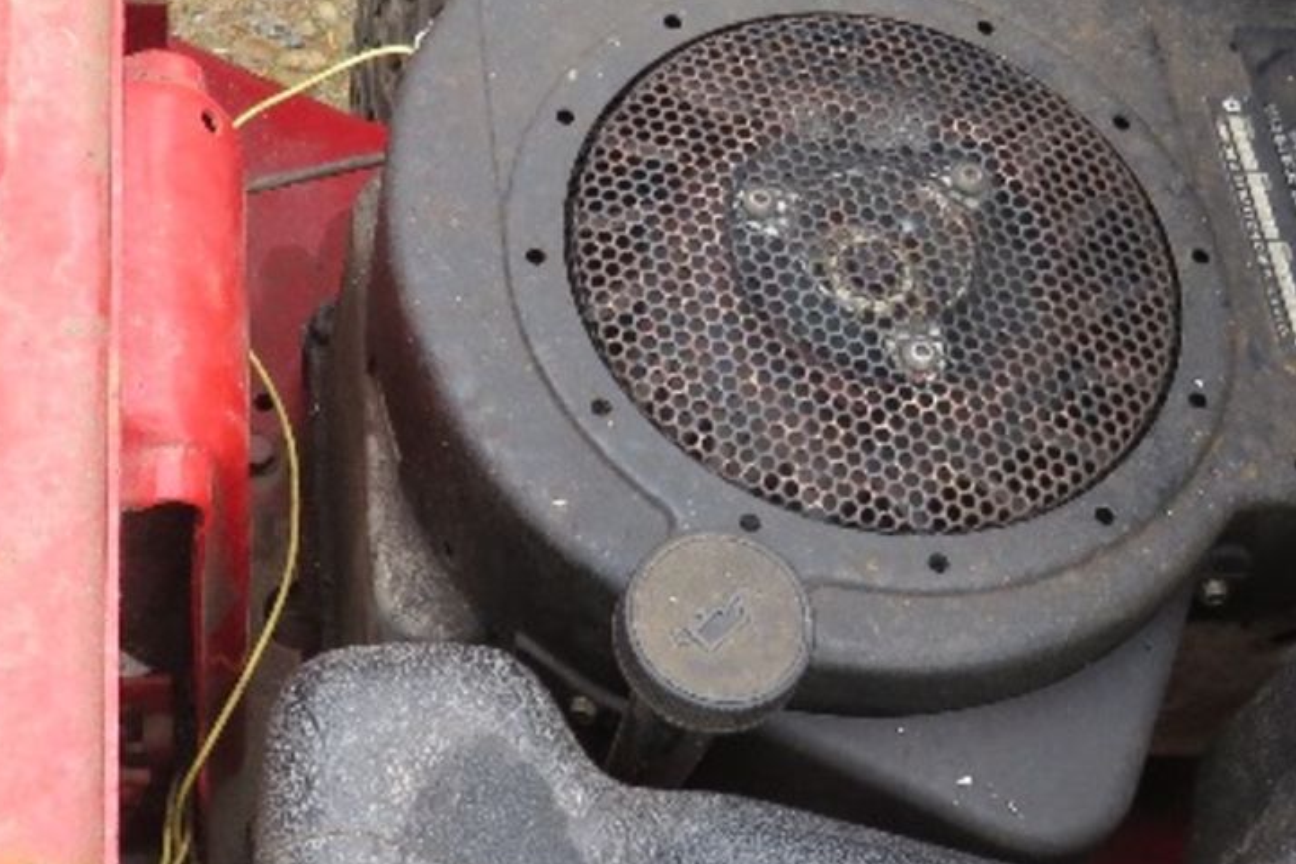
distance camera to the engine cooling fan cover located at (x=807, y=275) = 33.4 inches
